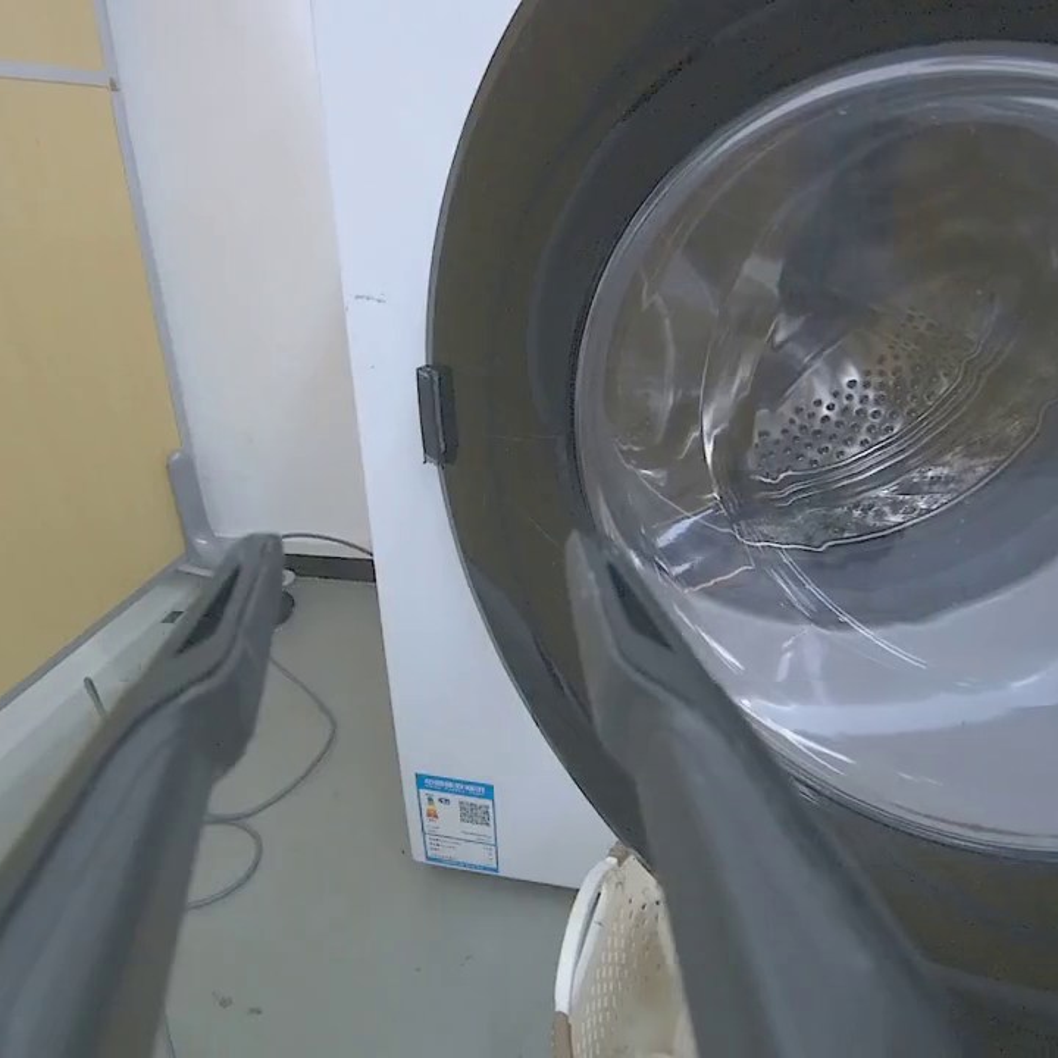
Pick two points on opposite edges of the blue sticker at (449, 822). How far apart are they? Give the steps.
Physical span ≈ 7.0 cm
Endpoints: (420, 824), (495, 821)
Span in the image = √((495 − 420)² + (824 − 821)²) = 75 px
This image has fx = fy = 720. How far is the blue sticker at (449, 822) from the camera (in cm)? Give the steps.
Distance from the camera = focal length × physical span / span in the image = 720 × 7.0 / 75 = 67.2 cm
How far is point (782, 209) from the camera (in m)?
0.397
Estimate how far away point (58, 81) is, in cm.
87.2
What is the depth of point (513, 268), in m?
0.398
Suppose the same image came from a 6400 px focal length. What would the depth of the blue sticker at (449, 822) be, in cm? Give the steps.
Distance from the camera = focal length × physical span / span in the image = 6400 × 7.0 / 75 = 597.3 cm
